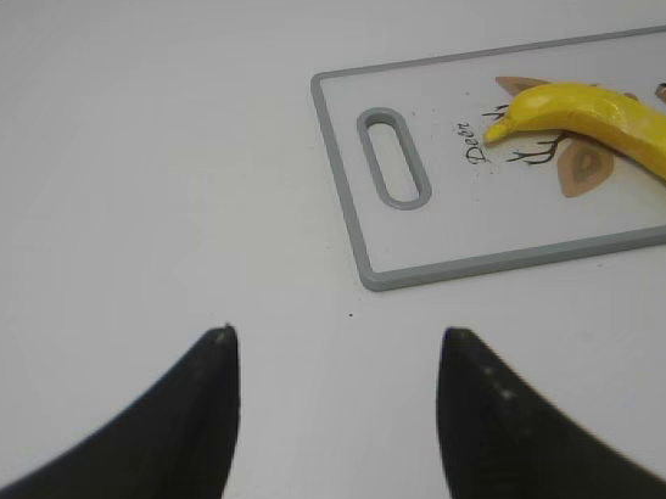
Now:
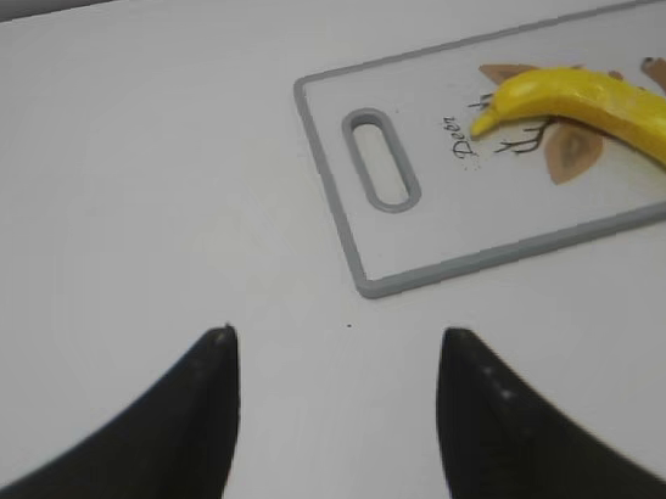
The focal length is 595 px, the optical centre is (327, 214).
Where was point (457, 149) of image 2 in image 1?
[470, 154]
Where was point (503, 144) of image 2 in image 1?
[516, 154]
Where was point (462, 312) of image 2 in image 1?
[463, 313]
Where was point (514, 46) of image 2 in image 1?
[532, 62]
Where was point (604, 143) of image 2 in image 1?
[616, 161]
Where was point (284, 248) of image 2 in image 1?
[290, 236]
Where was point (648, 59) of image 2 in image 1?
[663, 84]
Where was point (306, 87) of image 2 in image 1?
[323, 82]
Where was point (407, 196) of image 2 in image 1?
[417, 195]
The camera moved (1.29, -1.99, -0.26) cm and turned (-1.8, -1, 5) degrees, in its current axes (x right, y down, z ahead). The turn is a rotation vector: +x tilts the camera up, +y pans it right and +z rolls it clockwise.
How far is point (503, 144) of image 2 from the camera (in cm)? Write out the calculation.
Match in image 1: (516, 154)
Lens distortion: small
Corrected for the turn = (516, 154) rotated by (1.8, 1, -5) degrees = (521, 118)
Parallax in y = 118 - 144 = -26 px
Pixels from centre = 118 - 214 = -96 px
Depth = (focal length * move down - pixels from centre * move ahead) / parallax = (595 * (-1.99) - (-96) * (-0.26)) / (-26) = (-1184.05 - 24.96) / (-26) = -1209.01 / (-26) = 46.5 cm
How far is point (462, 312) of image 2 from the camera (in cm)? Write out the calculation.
Match in image 1: (463, 313)
Lens distortion: small
Corrected for the turn = (463, 313) rotated by (1.8, 1, -5) degrees = (481, 282)
Parallax in y = 282 - 312 = -30 px
Pixels from centre = 282 - 214 = 68 px
Depth = (focal length * move down - pixels from centre * move ahead) / parallax = (595 * (-1.99) - 68 * (-0.26)) / (-30) = (-1184.05 - (-17.68)) / (-30) = -1166.37 / (-30) = 38.9 cm
